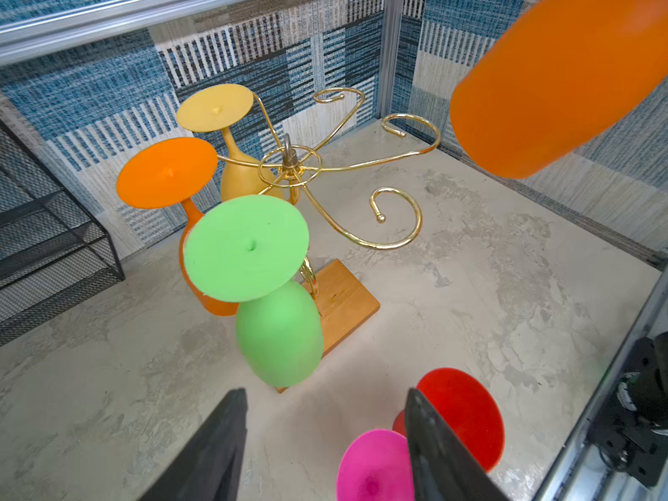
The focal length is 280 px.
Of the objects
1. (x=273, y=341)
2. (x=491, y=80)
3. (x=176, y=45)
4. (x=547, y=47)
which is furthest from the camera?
(x=176, y=45)

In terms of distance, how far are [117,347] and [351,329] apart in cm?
41.0

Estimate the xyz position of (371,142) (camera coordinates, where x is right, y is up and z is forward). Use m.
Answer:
(0.105, 0.291, 0.814)

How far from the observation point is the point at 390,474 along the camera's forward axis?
13.07 inches

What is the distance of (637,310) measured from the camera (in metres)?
0.509

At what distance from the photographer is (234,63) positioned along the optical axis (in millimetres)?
553

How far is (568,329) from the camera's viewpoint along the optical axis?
49.3 centimetres

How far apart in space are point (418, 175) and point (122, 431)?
744mm

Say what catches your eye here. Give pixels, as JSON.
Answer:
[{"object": "orange wine glass", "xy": [569, 76]}, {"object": "green glass", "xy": [279, 330]}, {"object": "wine glass rack", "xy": [291, 166]}]

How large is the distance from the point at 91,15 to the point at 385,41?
0.663 m

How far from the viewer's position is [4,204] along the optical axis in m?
0.437

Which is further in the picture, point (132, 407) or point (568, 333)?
point (568, 333)

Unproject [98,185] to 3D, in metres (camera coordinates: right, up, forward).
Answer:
(-0.442, 0.115, 0.514)

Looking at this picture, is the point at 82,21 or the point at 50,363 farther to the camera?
the point at 50,363

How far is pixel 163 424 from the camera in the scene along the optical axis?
42.3 centimetres

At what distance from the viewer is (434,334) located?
1.613 ft

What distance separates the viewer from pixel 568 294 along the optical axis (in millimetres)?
528

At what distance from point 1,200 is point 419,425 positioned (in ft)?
2.197
